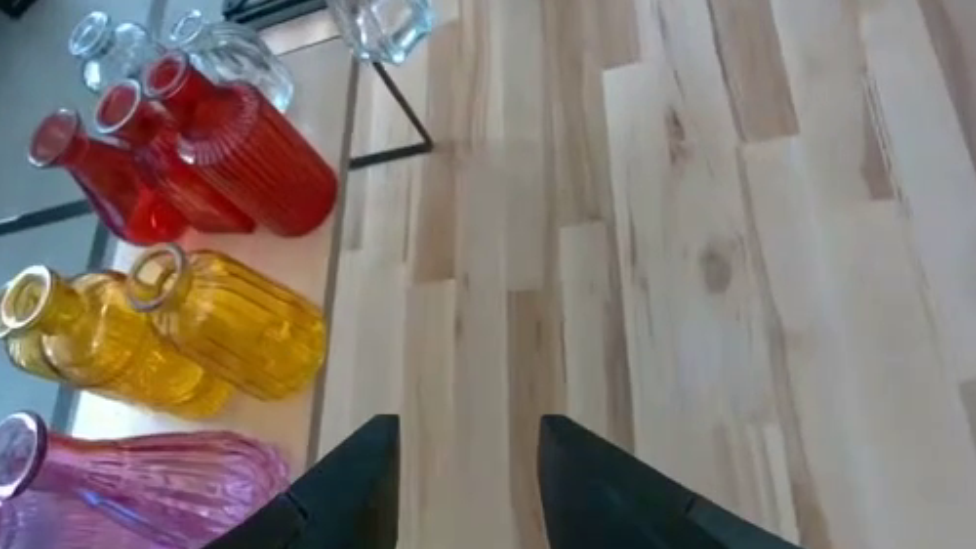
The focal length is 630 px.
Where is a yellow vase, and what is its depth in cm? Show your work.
Location: (231, 317)
Edge pixels: (135, 265), (317, 369)
Apparent span = √((317 - 135)² + (369 - 265)²) = 210 px
True span ≈ 11.2 cm
Depth = focal length × true span / apparent span = 630 × 11.2 / 210 = 33.6 cm
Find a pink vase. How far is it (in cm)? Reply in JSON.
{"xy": [178, 485], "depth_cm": 29.8}
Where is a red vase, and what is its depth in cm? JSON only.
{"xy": [139, 217], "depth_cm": 43.5}
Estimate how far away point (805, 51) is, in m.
0.475
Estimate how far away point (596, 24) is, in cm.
56.1
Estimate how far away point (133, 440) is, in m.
0.292
